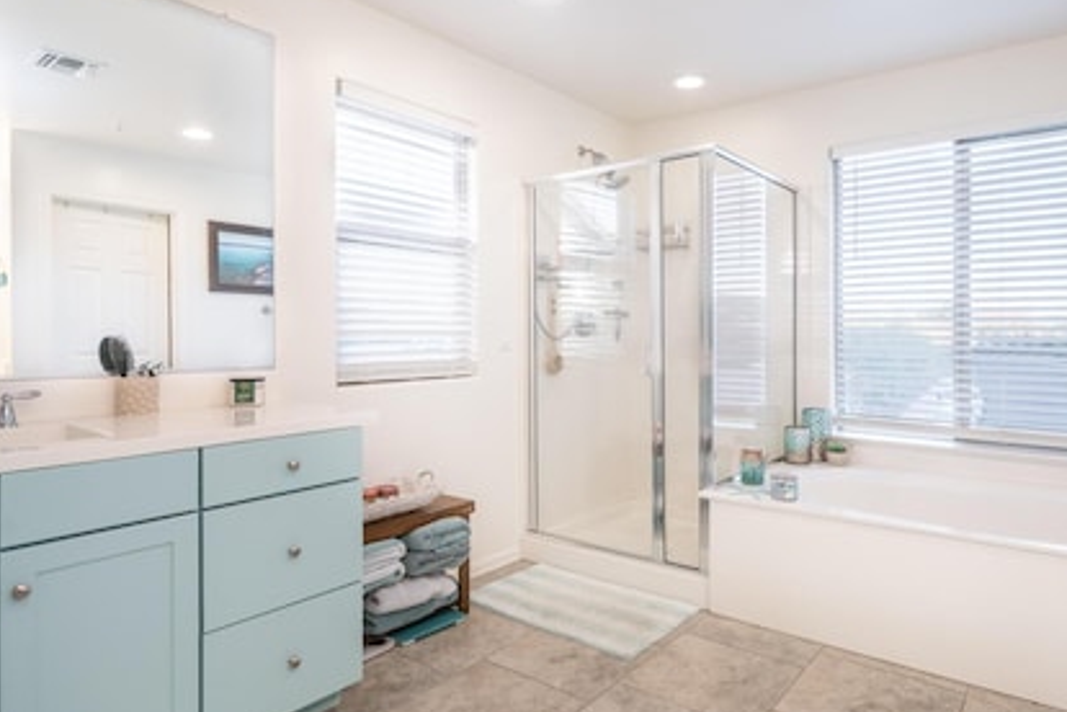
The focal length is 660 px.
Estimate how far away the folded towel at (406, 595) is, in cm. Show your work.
Endpoints: (365, 606), (455, 579)
Physical size ≈ 35.5 cm
Size in pixels = √((455 - 365)² + (606 - 579)²) = 94 px
Distance = focal length × physical size / size in pixels = 660 × 35.5 / 94 = 249.3 cm
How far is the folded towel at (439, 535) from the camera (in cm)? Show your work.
Endpoints: (406, 547), (469, 523)
Physical size ≈ 26.4 cm
Size in pixels = √((469 - 406)² + (547 - 523)²) = 67 px
Distance = focal length × physical size / size in pixels = 660 × 26.4 / 67 = 260.1 cm
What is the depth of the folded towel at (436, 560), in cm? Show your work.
Endpoints: (404, 563), (469, 555)
Physical size ≈ 25.6 cm
Size in pixels = √((469 - 404)² + (563 - 555)²) = 65 px
Distance = focal length × physical size / size in pixels = 660 × 25.6 / 65 = 259.9 cm
